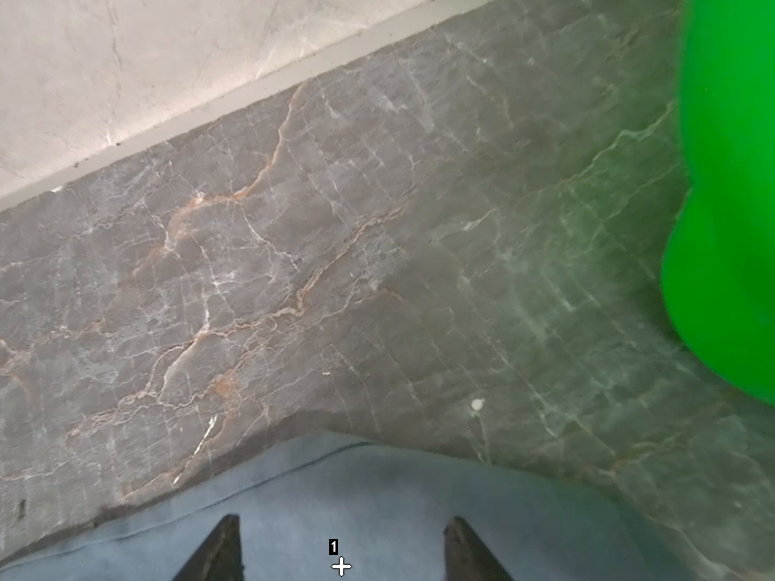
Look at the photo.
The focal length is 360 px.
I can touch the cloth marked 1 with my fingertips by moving 0.0cm left, 4.5cm down and 1.9cm forward.
